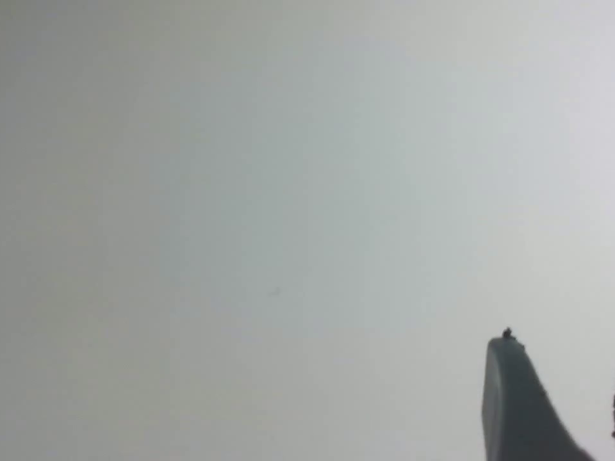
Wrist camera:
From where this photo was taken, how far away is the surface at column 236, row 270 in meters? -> 0.470
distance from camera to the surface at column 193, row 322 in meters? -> 0.466
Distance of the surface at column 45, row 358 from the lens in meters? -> 0.465
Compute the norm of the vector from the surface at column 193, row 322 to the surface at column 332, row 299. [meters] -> 0.111
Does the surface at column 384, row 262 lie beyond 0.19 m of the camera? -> Yes
